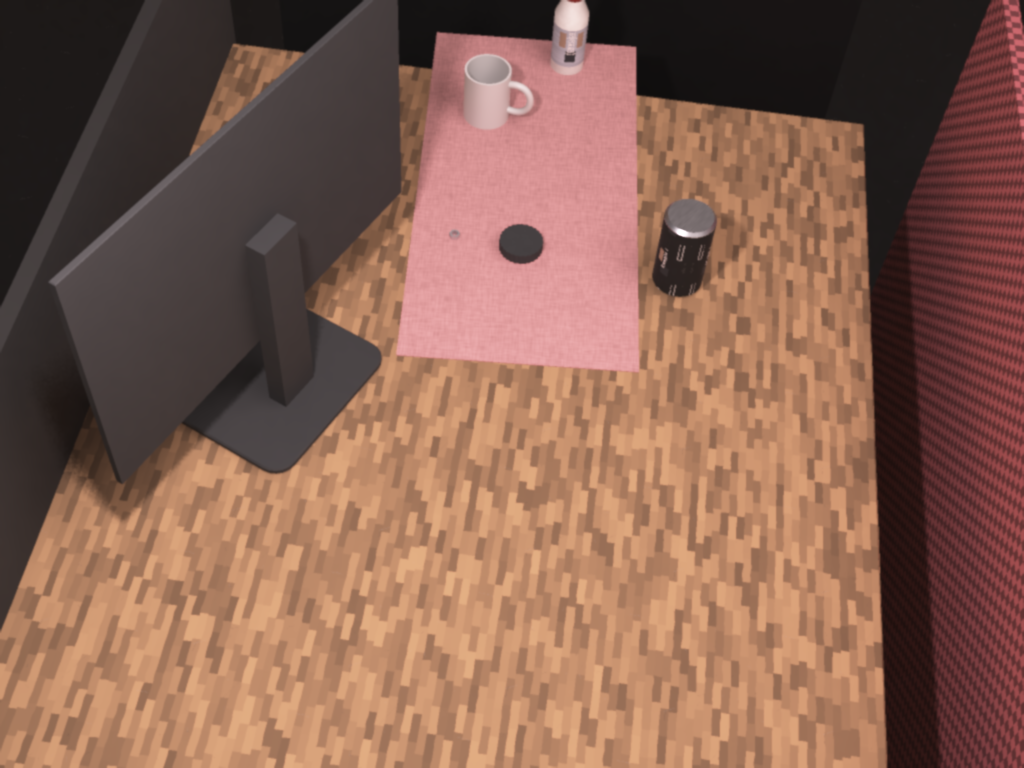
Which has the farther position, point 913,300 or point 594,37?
point 594,37

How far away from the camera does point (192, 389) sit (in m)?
1.439

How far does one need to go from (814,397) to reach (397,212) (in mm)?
604

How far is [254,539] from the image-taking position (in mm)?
1505

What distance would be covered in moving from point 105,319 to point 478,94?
791 millimetres

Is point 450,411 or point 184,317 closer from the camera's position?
point 184,317

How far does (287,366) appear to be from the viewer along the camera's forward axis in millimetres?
1555

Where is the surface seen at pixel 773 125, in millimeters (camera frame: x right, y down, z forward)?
(381, -376, 1956)

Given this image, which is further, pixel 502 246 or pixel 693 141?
pixel 693 141

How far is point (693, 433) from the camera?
5.324ft

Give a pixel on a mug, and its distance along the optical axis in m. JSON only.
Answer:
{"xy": [491, 92], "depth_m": 1.863}

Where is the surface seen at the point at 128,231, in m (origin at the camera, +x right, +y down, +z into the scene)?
(-0.344, -0.137, 1.204)

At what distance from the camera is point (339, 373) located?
1.636 metres

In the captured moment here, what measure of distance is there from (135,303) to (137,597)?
0.364 metres

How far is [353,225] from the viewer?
159.8cm

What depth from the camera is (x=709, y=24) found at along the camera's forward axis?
7.363 ft

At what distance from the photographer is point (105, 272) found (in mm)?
1202

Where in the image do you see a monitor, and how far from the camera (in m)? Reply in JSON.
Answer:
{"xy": [244, 265], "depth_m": 1.414}

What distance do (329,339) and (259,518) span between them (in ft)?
0.854
